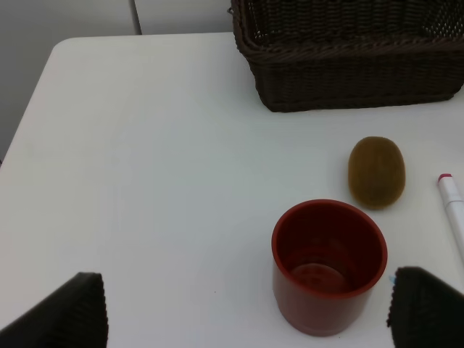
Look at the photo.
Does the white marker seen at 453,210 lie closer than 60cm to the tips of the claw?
Yes.
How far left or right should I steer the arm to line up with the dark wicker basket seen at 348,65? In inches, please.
4.7in right.
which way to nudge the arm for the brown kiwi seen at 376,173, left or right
Right.
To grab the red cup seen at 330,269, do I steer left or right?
Right.
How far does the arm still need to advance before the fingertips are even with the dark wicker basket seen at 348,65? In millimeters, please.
383mm.
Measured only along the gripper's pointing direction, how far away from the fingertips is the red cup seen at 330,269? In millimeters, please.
232mm.
